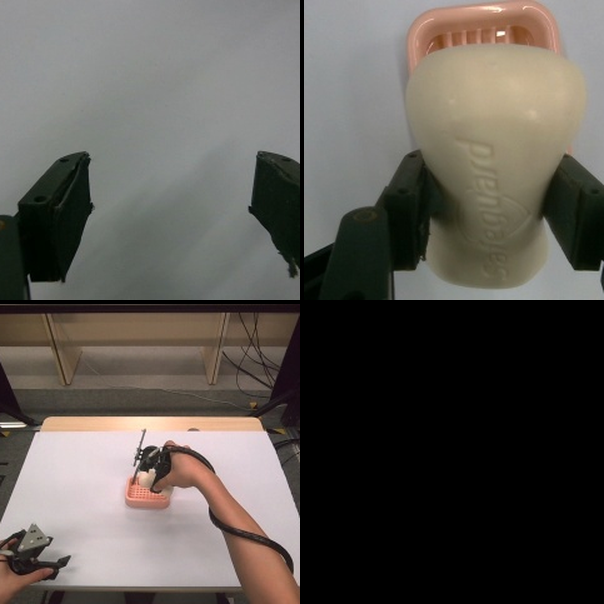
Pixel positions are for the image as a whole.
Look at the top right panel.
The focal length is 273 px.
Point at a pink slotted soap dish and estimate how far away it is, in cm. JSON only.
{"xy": [483, 29], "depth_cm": 16.4}
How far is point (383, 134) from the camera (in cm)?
17.6
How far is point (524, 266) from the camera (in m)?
0.093
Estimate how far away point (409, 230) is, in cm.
7.2
